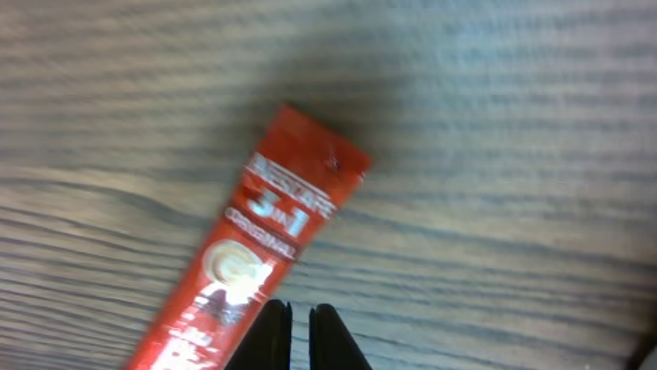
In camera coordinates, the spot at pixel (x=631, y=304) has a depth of 5.7 in.
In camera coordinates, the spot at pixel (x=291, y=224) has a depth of 5.6 in.
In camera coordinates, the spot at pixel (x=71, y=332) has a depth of 6.4 in.
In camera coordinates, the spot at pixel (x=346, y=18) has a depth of 5.4 in.
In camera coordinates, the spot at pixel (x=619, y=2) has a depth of 5.1 in.
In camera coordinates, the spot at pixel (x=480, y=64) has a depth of 5.3 in.
